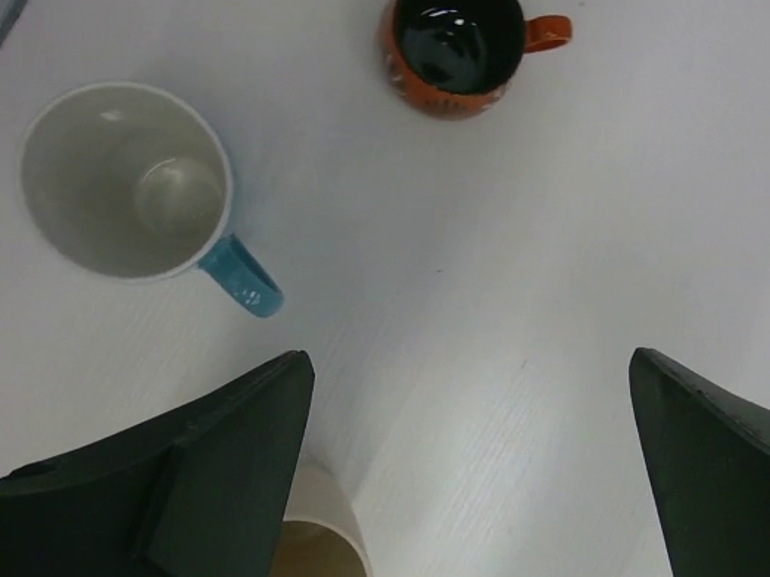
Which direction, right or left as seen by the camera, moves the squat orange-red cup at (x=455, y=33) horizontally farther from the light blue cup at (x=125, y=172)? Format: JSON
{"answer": "right"}
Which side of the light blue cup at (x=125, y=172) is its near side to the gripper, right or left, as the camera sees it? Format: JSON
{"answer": "right"}
